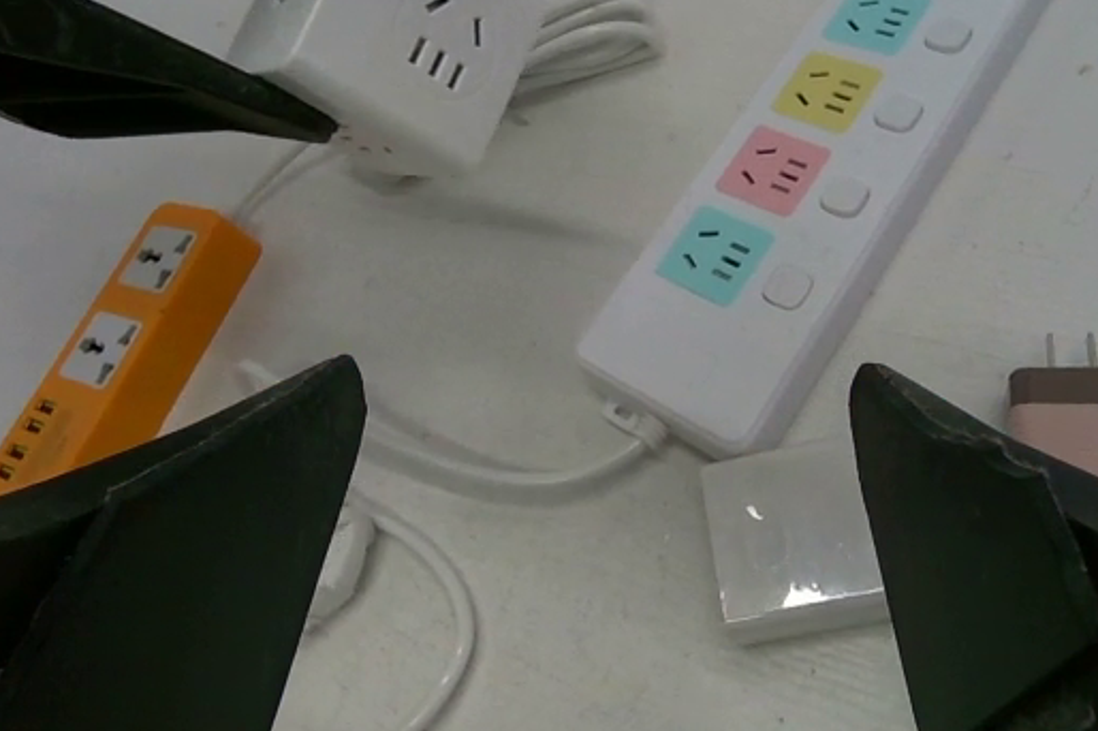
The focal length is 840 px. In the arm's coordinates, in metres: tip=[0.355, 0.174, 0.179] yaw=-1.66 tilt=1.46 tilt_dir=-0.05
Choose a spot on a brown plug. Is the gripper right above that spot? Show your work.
Brown plug: at (1088, 417)
Spot straight below the gripper: (748, 570)
Offset right in the image ≈ 0.106 m
Offset up in the image ≈ 0.038 m
Image right, in the arm's axes = (cos(yaw), sin(yaw)) = (cos(-1.66), sin(-1.66)) = (-0.089, -0.996)
Image up, in the arm's axes = (-sin(yaw), cos(yaw)) = (0.996, -0.089)
Move = offset right · image right + offset up · image up = 0.106 · (-0.089, -0.996) + 0.038 · (0.996, -0.089) = (0.028, -0.109) m
Goal = tip + move = (0.355, 0.174) + (0.028, -0.109) = (0.383, 0.065) m
Length of the move = √(0.028² + (-0.109)²) = 0.113 m
Lined up (within 0.02 m)? 0.113 ≥ 0.02, so no
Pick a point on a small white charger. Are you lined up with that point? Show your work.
Small white charger: at (800, 546)
Spot straight below the gripper: (748, 570)
Offset right in the image ≈ 0.016 m
Offset up in the image ≈ 0.006 m
Image right, in the arm's axes = (cos(yaw), sin(yaw)) = (cos(-1.66), sin(-1.66)) = (-0.089, -0.996)
Image up, in the arm's axes = (-sin(yaw), cos(yaw)) = (0.996, -0.089)
Move = offset right · image right + offset up · image up = 0.016 · (-0.089, -0.996) + 0.006 · (0.996, -0.089) = (0.005, -0.016) m
Goal = tip + move = (0.355, 0.174) + (0.005, -0.016) = (0.360, 0.158) m
Length of the move = √(0.005² + (-0.016)²) = 0.017 m
Lined up (within 0.02 m)? 0.017 < 0.02, so yes
